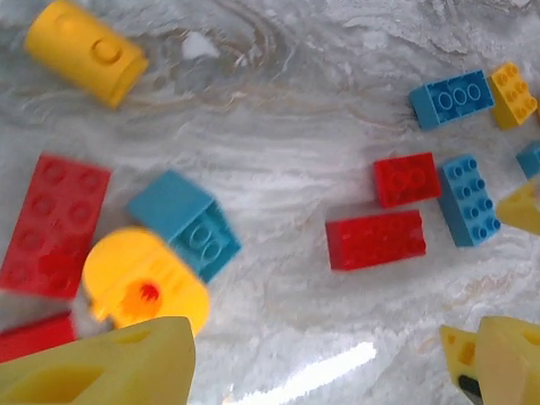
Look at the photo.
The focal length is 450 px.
Q: Suppose the light blue lego at (172, 207) and the blue brick at (450, 99) switched positions. On which side of the blue brick at (450, 99) would the light blue lego at (172, 207) then be, left or right? Answer in JSON.
A: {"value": "right"}
Q: If the camera fired its flash, would the yellow brick at (516, 105) catch more of that light than the yellow round-topped lego at (136, 281)? Answer in JSON.
A: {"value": "no"}
Q: If this image were projected onto a thin translucent screen, which side of the light blue lego at (172, 207) would the yellow brick at (516, 105) seem to be on, left or right, to someone standing beside the projector? Answer in JSON.
A: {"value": "right"}
Q: In the horizontal range covered by the blue brick at (450, 99) and the yellow round-topped lego at (136, 281), is the yellow round-topped lego at (136, 281) at the right or left end? Answer in JSON.
A: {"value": "left"}
Q: If a box is put right beside the yellow brick at (516, 105) on its left-hand side in the picture, is it horizontally closer to the yellow round-topped lego at (136, 281) than the yellow brick at (516, 105) is? Answer in JSON.
A: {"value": "yes"}
Q: Which is nearer to bumping into the top border of the picture: the light blue lego at (172, 207) or the yellow brick at (516, 105)? Answer in JSON.
A: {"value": "the yellow brick"}
